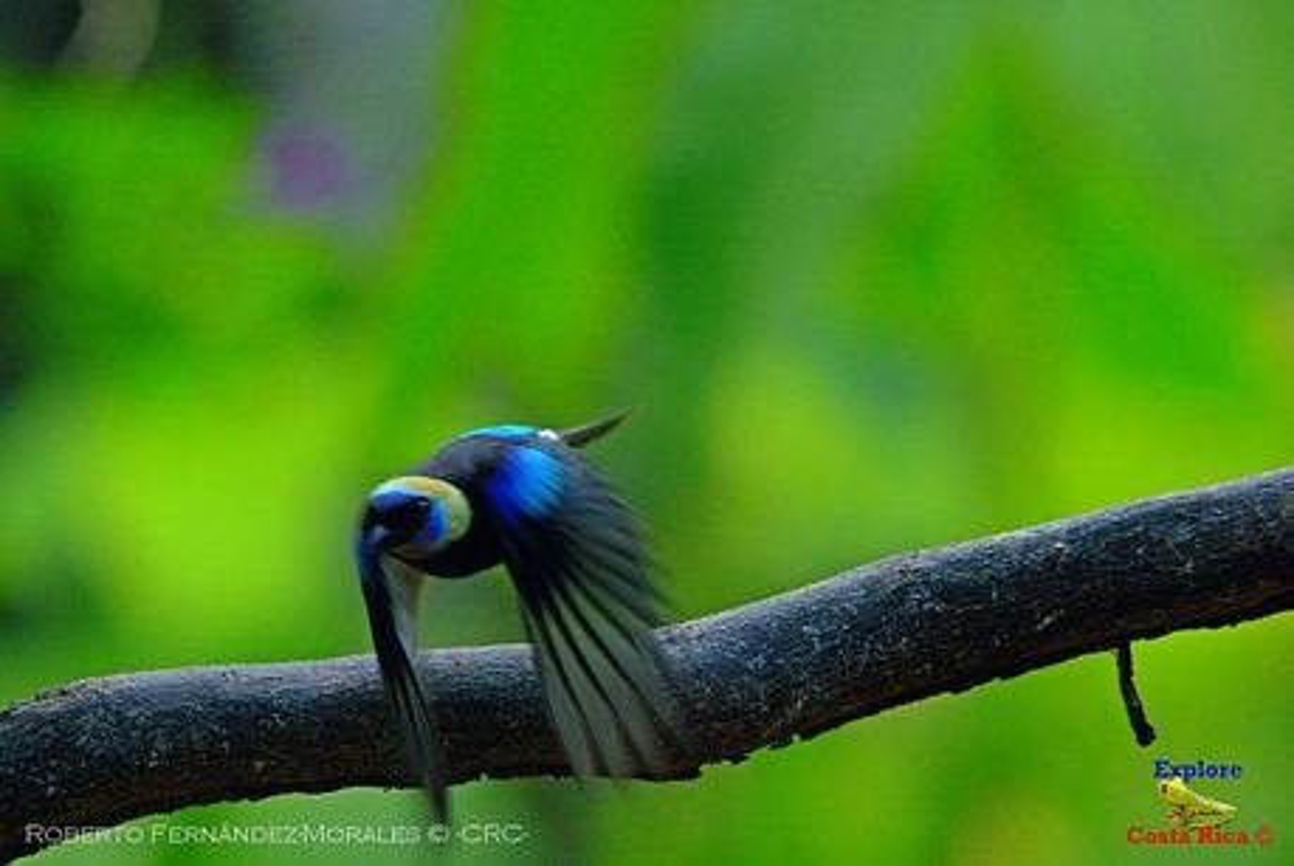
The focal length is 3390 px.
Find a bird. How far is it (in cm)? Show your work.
Position in the image: (551, 582)
Endpoints: (432, 455), (652, 774)
Span in the image = √((652 − 432)² + (774 − 455)²) = 388 px
Actual span ≈ 7.1 cm
Depth = focal length × actual span ÷ span in the image = 3390 × 7.1 ÷ 388 = 62.0 cm
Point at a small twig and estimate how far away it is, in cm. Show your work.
Position in the image: (1131, 695)
Endpoints: (1120, 644), (1145, 743)
Span in the image = √((1145 − 1120)² + (743 − 644)²) = 102 px
Actual span ≈ 2.0 cm
Depth = focal length × actual span ÷ span in the image = 3390 × 2.0 ÷ 102 = 66.5 cm
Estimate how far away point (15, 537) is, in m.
0.919
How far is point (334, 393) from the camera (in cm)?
80.6
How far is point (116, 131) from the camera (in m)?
0.891
